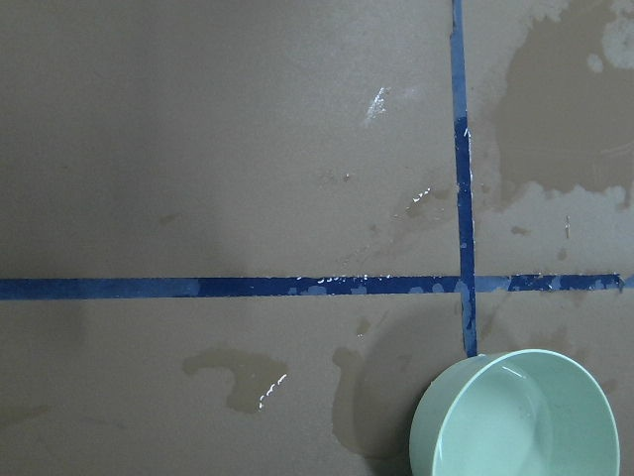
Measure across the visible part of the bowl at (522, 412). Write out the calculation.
True span ≈ 10.9 cm
Edge pixels: (415, 412), (611, 412)
Span in pixels = 611 - 415 = 196 px
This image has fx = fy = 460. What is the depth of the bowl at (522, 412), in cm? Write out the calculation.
Distance from the camera = focal length × true span / span in pixels = 460 × 10.9 / 196 = 25.6 cm
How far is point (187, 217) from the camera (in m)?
0.236
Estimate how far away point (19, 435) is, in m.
0.206
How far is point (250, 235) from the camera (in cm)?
24.5
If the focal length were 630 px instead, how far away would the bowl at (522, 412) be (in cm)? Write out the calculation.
Distance from the camera = focal length × true span / span in pixels = 630 × 10.9 / 196 = 35.0 cm
